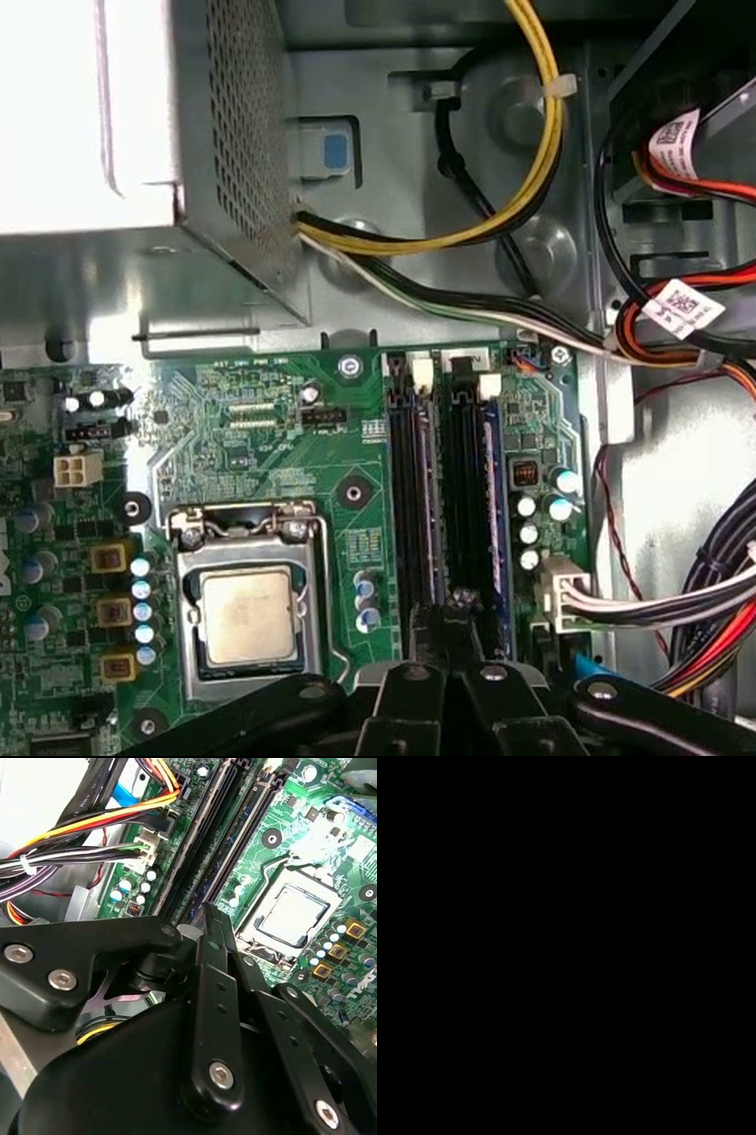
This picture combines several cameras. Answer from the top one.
The distance from the camera to the processor at pixel (250, 616) comes out to 0.208 m.
distance from the point at (155, 699) to the processor at pixel (250, 616) is roughly 0.046 m
The picture puts the point at (428, 74) at a depth of 0.226 m.
